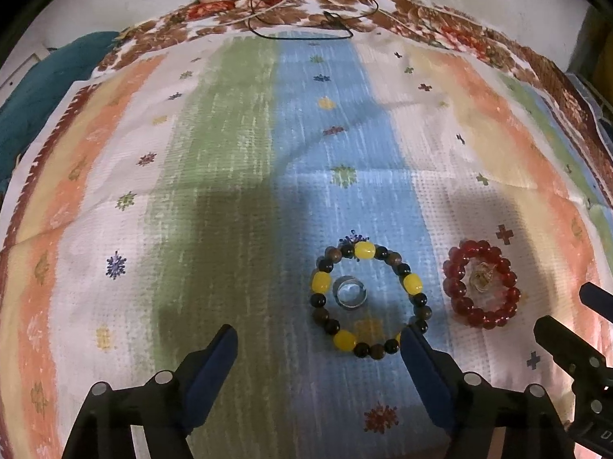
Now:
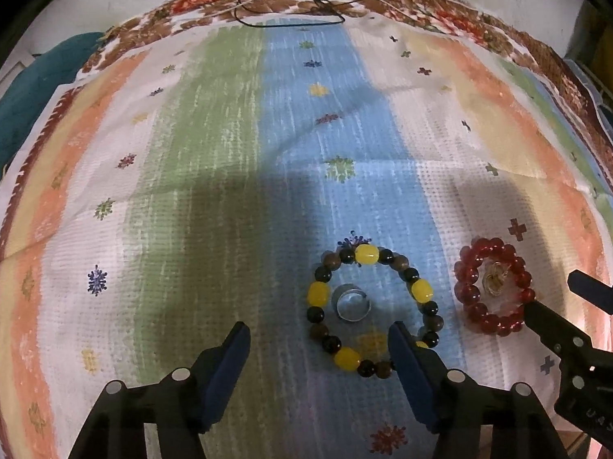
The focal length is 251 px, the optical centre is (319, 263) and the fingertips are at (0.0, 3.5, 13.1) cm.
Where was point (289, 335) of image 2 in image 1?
[294, 318]
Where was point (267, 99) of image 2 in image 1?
[279, 110]
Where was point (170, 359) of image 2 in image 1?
[184, 335]
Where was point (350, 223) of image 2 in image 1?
[351, 223]
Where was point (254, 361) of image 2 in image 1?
[262, 339]
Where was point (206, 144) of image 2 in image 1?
[224, 148]
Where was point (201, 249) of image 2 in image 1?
[217, 240]
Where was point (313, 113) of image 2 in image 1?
[321, 124]
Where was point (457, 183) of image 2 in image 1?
[449, 192]
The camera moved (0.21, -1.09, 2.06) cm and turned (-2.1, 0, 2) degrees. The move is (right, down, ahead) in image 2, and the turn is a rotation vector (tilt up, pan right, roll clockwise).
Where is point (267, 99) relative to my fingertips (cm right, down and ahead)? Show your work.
Same point in image 1: (279, 110)
Lens distortion: too large to triangulate
Estimated depth ≈ 19.1 cm
Right of the camera ≈ -4.8 cm
Down from the camera ≈ -15.0 cm
From the fingertips = (right, down, depth) - fingertips = (-4.8, -15.0, 19.1) - (0.0, 3.5, 13.1) = (-4.8, -18.5, 6.0) cm
Would closing now pinch that exact spot? no
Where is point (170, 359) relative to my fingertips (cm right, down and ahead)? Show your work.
Same point in image 1: (184, 335)
Lens distortion: too large to triangulate
Estimated depth ≈ 11.8 cm
Right of the camera ≈ -8.5 cm
Down from the camera ≈ 5.5 cm
From the fingertips = (right, down, depth) - fingertips = (-8.5, 5.5, 11.8) - (0.0, 3.5, 13.1) = (-8.5, 2.0, -1.3) cm
Would closing now pinch that exact spot? no
